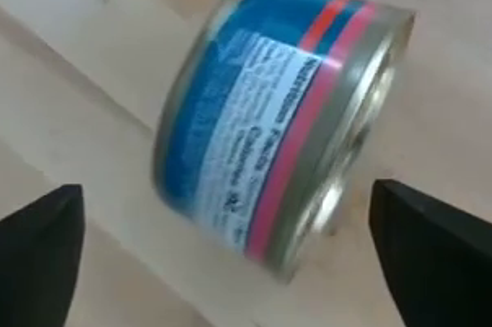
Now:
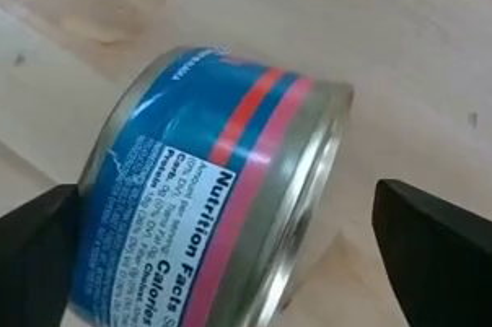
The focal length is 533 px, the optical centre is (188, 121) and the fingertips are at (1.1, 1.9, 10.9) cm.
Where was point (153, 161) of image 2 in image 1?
[251, 47]
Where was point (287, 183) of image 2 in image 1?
[354, 86]
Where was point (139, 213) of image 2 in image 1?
[236, 88]
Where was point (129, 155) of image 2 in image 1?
[230, 43]
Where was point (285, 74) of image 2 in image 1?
out of view
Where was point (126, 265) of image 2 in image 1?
[220, 132]
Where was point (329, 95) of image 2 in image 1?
[393, 18]
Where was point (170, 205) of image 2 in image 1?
[264, 81]
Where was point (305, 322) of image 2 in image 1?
[353, 250]
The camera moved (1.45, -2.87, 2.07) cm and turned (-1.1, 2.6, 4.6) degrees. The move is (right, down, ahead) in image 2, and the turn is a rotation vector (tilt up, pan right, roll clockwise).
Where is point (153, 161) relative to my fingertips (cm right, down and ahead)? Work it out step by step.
In image 1: (251, 47)
Lens distortion: small
Corrected for the turn = (251, 47) rotated by (1.1, -2.6, -4.6) degrees = (220, 33)
Disparity in y = 33 - 161 = -128 px
Pixels from centre = 33 - 121 = -88 px
Depth = (focal length * move down - pixels from centre * move ahead) / disparity = (533 * (-2.87) - (-88) * 2.07) / (-128) = (-1529.71 - (-182.16)) / (-128) = -1347.55 / (-128) = 10.5 cm
Right of the camera = (x - centre x) * depth / focal length = (153 - 188) * 10.5 / 533 = -0.7 cm
Down from the camera = (y - centre y) * depth / focal length = (161 - 121) * 10.5 / 533 = 0.8 cm
Offset = (right, down, depth) - fingertips = (-0.7, 0.8, 10.5) - (1.1, 1.9, 10.9) = (-1.8, -1.1, -0.4) cm
Is that point where the fingertips would close? maybe
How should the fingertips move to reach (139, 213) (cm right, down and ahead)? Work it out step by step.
In image 1: (236, 88)
Lens distortion: small
Corrected for the turn = (236, 88) rotated by (1.1, -2.6, -4.6) degrees = (209, 75)
Disparity in y = 75 - 213 = -138 px
Pixels from centre = 75 - 121 = -46 px
Depth = (focal length * move down - pixels from centre * move ahead) / disparity = (533 * (-2.87) - (-46) * 2.07) / (-138) = (-1529.71 - (-95.22)) / (-138) = -1434.49 / (-138) = 10.4 cm
Right of the camera = (x - centre x) * depth / focal length = (139 - 188) * 10.4 / 533 = -1.0 cm
Down from the camera = (y - centre y) * depth / focal length = (213 - 121) * 10.4 / 533 = 1.8 cm
Offset = (right, down, depth) - fingertips = (-1.0, 1.8, 10.4) - (1.1, 1.9, 10.9) = (-2.1, -0.1, -0.5) cm
Is that point where the fingertips would close? maybe
